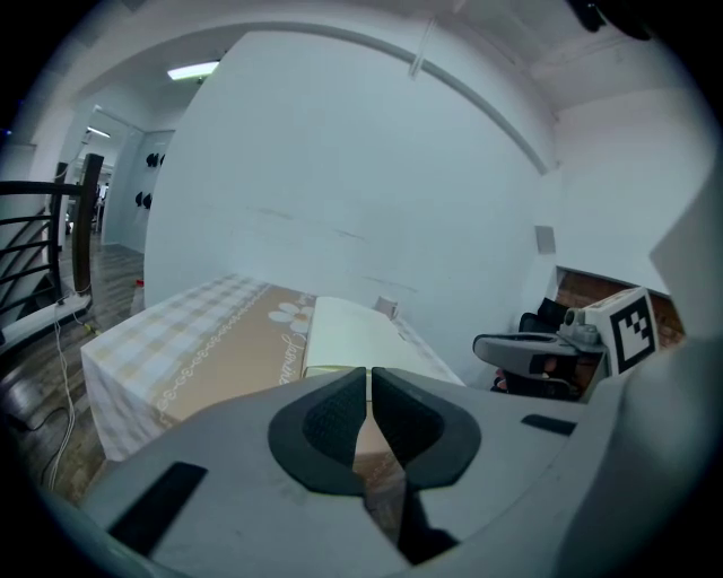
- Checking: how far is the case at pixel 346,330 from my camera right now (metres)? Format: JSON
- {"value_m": 0.382}
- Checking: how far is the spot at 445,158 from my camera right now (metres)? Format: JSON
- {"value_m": 0.681}
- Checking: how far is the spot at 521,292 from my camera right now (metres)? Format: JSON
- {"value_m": 1.033}
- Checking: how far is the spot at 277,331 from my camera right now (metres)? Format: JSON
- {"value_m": 0.384}
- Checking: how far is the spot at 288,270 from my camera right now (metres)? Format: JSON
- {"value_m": 0.672}
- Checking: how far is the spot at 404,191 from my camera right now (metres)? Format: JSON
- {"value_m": 0.687}
